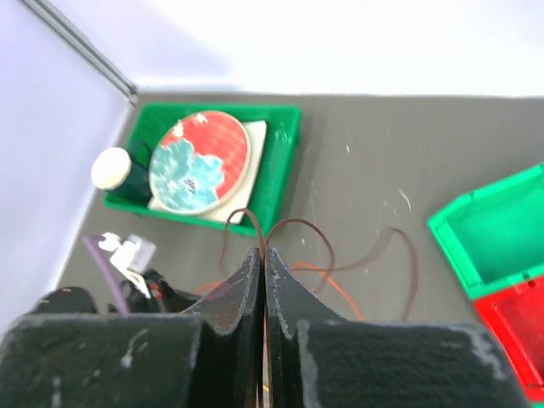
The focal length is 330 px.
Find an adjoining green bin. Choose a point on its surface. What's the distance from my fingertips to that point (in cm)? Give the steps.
Where the fingertips would meet: pixel (263, 252), depth ≈ 14.9 cm
Adjoining green bin: pixel (488, 233), depth ≈ 47.9 cm
Ahead = object depth - fingertip depth = 47.9 - 14.9 = 33.0 cm
Right of the fingertips ≈ 31.8 cm
Down from the fingertips ≈ 1.8 cm
Distance = √(ahead² + right² + down²) = √(33.0² + 31.8² + 1.8²) = 45.9 cm
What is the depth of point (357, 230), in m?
0.54
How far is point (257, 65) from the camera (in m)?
0.69
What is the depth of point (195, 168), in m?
0.65
